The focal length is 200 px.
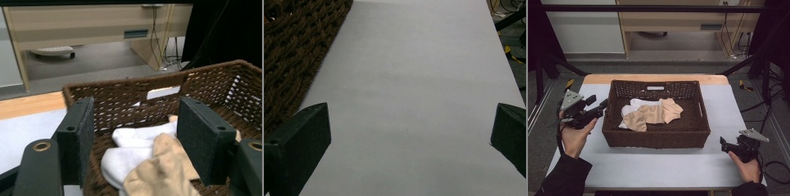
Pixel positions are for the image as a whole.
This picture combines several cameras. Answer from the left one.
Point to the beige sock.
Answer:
(159,177)

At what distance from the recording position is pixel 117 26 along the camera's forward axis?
155.3 centimetres

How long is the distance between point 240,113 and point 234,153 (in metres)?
0.44

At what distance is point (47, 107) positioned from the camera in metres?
0.45

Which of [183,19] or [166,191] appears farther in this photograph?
[183,19]

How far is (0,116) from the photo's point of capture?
0.41 m

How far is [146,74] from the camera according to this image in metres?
1.89

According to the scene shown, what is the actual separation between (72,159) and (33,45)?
1.51 m

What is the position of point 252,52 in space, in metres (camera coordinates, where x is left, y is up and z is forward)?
(-0.872, 0.330, 1.474)

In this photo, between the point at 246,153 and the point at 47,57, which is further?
the point at 47,57

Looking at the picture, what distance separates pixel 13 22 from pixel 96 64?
0.85m

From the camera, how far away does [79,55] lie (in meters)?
2.06

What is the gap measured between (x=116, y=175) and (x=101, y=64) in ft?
5.70

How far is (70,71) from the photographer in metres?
1.79

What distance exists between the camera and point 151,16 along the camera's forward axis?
162.7cm

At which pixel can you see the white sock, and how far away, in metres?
(127, 155), 0.318 metres

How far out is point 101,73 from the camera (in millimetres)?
1820

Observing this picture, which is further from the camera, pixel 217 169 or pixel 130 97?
pixel 130 97

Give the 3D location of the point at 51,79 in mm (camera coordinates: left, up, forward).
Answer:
(692, 156, 1644)
